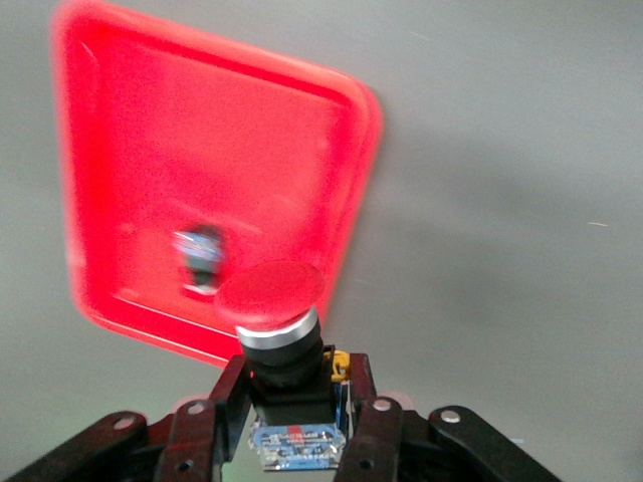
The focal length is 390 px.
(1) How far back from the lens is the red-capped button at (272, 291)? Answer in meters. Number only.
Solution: 0.130
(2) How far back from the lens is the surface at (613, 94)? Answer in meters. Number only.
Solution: 0.286
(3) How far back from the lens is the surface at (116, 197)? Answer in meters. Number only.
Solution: 0.395
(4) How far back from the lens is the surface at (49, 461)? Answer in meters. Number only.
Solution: 0.094
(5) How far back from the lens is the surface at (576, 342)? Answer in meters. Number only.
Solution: 0.383
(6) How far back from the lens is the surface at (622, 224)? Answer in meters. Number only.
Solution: 0.325
